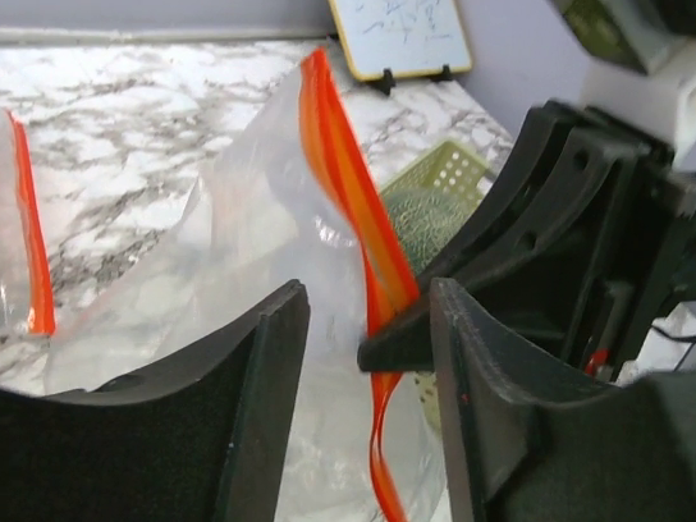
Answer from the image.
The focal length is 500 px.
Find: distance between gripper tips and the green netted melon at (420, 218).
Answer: about 29.2 cm
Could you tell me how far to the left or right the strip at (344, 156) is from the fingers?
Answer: 0.9 cm left
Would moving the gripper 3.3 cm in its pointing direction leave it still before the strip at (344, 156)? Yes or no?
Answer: yes
